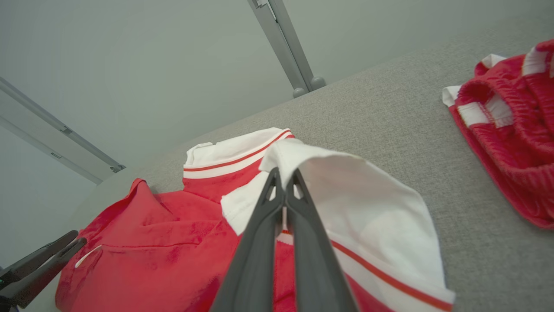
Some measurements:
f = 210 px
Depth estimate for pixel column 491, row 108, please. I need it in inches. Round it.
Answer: 6 in
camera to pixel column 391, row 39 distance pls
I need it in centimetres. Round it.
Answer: 51 cm
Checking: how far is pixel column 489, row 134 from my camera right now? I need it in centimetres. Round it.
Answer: 13 cm
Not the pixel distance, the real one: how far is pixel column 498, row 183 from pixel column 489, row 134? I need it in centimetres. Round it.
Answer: 3 cm
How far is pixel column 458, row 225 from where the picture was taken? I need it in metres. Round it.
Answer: 0.12 m
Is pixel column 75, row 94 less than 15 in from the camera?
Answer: no
